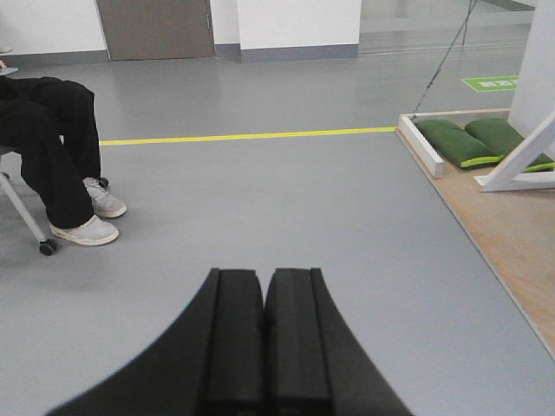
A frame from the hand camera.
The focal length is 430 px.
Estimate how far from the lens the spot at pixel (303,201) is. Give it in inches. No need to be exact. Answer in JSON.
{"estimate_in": 69}
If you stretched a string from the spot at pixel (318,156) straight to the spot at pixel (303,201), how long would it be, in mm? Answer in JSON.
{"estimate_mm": 409}
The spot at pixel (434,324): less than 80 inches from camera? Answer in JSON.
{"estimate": true}
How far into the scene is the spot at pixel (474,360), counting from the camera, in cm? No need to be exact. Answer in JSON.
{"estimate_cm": 110}
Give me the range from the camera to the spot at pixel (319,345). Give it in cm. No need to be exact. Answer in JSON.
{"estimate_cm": 11}
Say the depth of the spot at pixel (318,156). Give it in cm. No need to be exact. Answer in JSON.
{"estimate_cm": 210}
